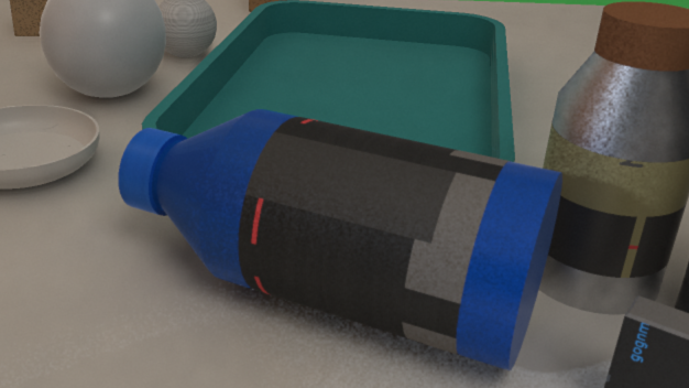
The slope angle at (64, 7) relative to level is 50°.
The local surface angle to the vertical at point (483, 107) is 90°.
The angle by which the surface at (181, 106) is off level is 90°.
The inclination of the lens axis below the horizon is 28°.
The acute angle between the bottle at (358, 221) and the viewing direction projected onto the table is 69°.
